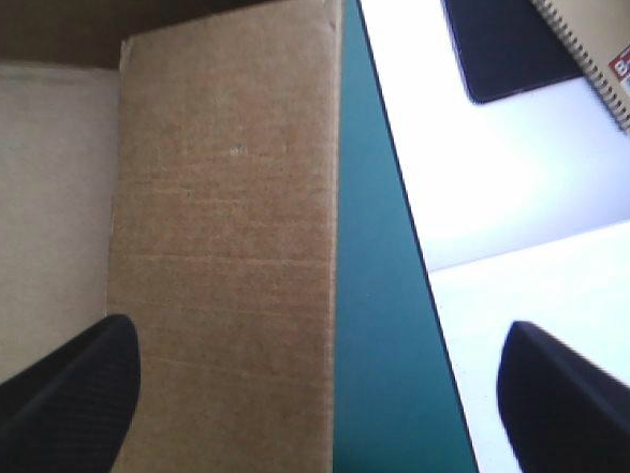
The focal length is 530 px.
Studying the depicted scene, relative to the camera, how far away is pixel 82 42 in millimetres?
247

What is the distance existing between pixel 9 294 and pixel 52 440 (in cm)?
19.5

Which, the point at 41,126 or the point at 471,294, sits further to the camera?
the point at 471,294

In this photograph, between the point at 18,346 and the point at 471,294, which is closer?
the point at 18,346

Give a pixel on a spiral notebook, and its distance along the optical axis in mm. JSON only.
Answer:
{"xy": [605, 39], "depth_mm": 426}

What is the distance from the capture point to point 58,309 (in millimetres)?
256

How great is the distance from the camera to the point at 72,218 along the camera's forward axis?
0.840 feet

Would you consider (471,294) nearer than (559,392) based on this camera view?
No

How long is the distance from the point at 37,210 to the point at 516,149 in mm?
353

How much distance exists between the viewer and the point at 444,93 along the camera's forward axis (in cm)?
42.7

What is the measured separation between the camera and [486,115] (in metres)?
0.433

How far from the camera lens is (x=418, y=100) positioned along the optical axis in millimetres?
423

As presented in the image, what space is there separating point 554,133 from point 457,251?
0.422 feet

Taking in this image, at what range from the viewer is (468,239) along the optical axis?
428 mm

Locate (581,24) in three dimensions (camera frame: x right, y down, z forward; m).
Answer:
(0.213, -0.171, 0.423)

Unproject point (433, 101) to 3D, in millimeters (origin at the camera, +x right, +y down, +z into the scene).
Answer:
(95, -109, 425)

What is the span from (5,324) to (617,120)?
1.494 ft

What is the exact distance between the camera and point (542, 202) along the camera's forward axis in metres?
0.436
